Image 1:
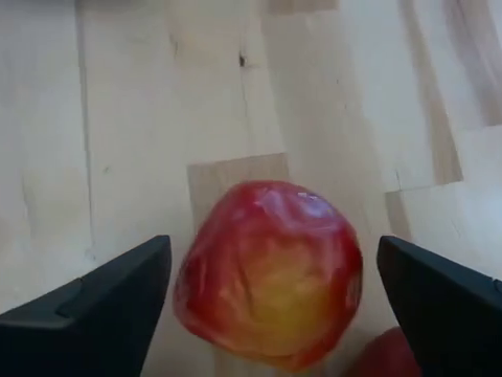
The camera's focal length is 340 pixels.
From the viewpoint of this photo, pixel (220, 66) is 16.4 centimeters away.
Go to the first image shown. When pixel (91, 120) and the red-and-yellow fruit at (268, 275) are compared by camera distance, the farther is pixel (91, 120).
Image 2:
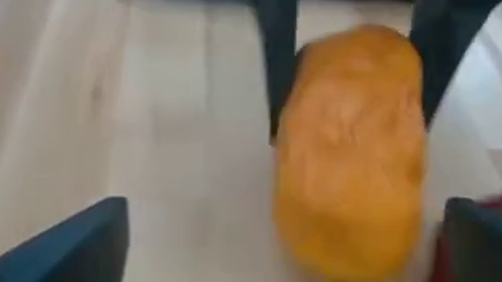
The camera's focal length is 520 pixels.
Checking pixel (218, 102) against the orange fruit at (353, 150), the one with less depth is the orange fruit at (353, 150).
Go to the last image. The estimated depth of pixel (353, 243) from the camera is 15.6 centimeters.
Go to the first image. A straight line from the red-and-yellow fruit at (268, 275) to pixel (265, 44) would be 12.0 centimeters long.
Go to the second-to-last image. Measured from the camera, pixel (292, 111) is 16.3 centimeters away.
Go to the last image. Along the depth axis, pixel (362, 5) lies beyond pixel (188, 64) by 5.7 centimeters.
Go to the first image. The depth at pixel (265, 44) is 16.9 centimeters.
